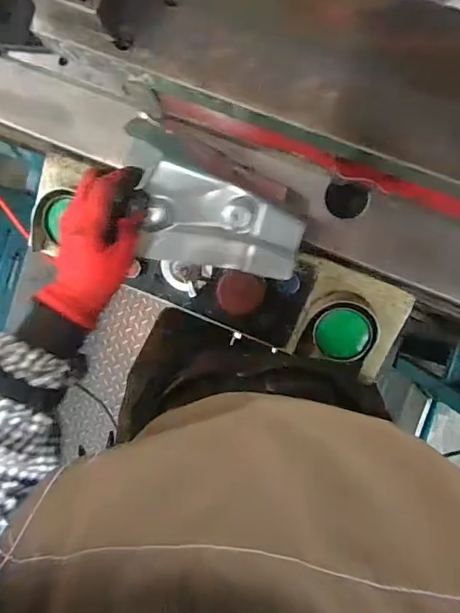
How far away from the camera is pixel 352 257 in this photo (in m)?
0.531

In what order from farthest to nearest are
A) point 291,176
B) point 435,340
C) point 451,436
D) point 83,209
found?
point 435,340, point 451,436, point 291,176, point 83,209

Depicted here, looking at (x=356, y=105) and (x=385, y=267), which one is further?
(x=385, y=267)

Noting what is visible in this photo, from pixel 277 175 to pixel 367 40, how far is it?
200mm

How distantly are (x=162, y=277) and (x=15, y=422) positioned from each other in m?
0.277

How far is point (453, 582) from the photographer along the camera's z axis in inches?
7.86

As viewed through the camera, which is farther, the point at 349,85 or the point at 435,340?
the point at 435,340

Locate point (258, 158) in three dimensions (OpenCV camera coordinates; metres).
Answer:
(0.035, -0.179, 0.532)

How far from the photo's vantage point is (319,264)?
1.779 ft

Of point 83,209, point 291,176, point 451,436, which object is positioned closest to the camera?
point 83,209

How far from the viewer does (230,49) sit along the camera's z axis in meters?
0.372

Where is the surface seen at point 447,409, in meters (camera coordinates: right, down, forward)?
(0.461, 0.219, 0.929)

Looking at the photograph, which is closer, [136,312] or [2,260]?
[2,260]

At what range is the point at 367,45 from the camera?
0.350 metres

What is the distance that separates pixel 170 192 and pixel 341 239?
0.224 meters

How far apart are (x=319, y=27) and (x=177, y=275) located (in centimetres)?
30.4

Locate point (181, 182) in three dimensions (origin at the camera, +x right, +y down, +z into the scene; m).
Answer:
(-0.046, -0.118, 0.417)

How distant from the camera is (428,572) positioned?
0.203 metres

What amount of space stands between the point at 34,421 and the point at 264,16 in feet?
1.247

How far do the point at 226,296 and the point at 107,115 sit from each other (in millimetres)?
287

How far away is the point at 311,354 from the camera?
0.591 m

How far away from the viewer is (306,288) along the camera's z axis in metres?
0.557

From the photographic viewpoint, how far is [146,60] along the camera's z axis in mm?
400
